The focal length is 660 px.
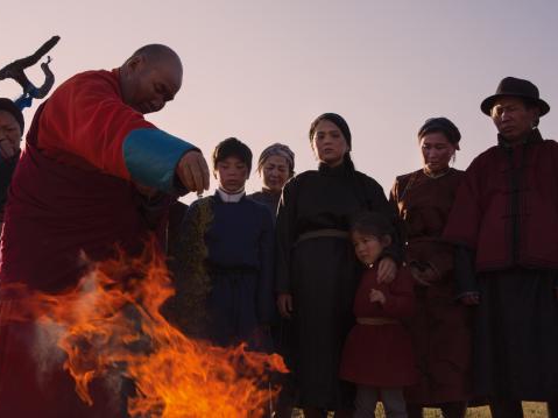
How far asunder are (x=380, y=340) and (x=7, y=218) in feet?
10.0

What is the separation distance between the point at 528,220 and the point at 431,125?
1.32 meters

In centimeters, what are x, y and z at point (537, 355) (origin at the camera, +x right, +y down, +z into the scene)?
(184, 104, 476)

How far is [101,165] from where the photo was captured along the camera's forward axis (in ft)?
6.85

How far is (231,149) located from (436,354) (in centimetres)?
244

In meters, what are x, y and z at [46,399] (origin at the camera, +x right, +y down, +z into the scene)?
(-0.92, 0.75, 2.58)

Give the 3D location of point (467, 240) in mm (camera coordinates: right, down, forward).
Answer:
(1460, 244, 5172)

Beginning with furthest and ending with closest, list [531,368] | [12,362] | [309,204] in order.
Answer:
[309,204] > [531,368] > [12,362]

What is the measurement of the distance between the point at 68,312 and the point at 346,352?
2874 millimetres

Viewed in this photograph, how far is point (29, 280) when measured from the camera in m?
2.70

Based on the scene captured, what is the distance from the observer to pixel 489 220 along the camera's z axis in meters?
5.13

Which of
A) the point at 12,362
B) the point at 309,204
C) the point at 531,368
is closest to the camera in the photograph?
the point at 12,362

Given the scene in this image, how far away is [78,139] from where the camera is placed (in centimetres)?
219

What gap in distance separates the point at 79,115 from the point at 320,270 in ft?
11.1

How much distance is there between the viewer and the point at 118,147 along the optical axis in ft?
6.54

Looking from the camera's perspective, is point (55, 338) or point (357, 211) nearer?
point (55, 338)

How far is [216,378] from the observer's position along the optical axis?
3465 mm

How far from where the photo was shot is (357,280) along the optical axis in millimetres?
5483

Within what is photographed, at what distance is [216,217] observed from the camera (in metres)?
5.68

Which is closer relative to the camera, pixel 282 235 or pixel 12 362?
pixel 12 362

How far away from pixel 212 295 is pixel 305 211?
1.05 m

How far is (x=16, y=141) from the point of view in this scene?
5415 millimetres

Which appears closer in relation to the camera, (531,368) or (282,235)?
(531,368)
